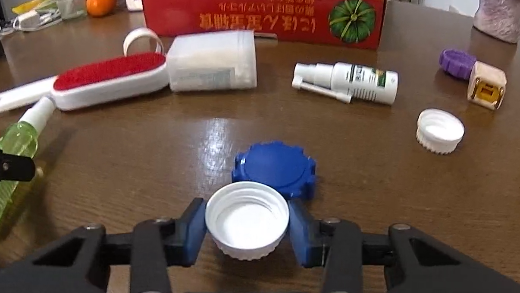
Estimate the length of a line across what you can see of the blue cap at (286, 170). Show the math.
Physical size: about 5.2 cm
Edges: (235, 157), (315, 178)
Size in the image = sqrt((315 - 235)^2 + (178 - 157)^2) = 83 px
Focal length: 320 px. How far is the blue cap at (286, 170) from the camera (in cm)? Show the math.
Depth = focal length * physical size / size in the image = 320 * 5.2 / 83 = 20.0 cm
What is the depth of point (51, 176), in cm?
21.6
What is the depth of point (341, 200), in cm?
19.3
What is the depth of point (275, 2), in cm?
36.9
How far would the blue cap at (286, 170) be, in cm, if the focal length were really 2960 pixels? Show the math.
Depth = focal length * physical size / size in the image = 2960 * 5.2 / 83 = 185.4 cm
